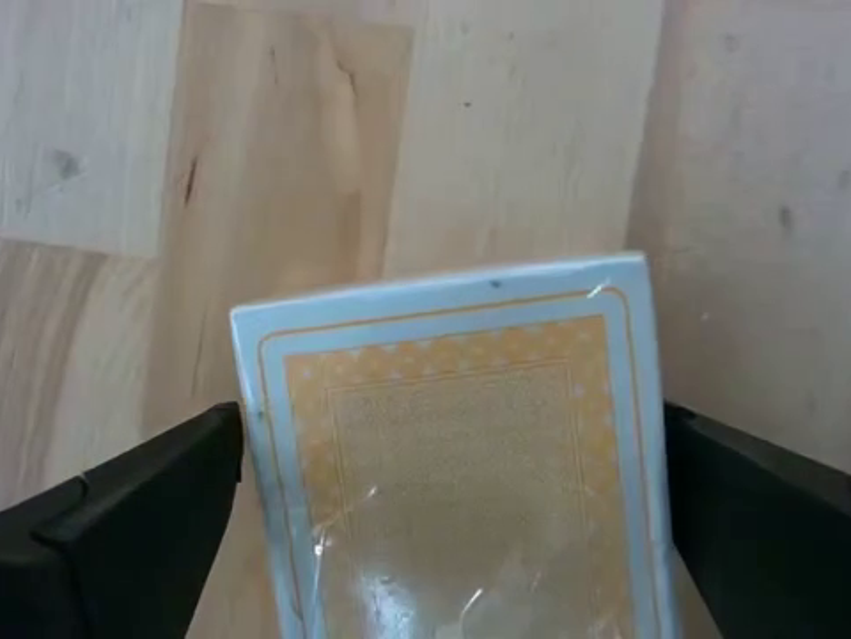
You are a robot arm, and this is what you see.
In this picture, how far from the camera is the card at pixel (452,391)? around 8.8 cm
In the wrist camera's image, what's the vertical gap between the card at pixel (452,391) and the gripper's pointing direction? up: 1.6 cm
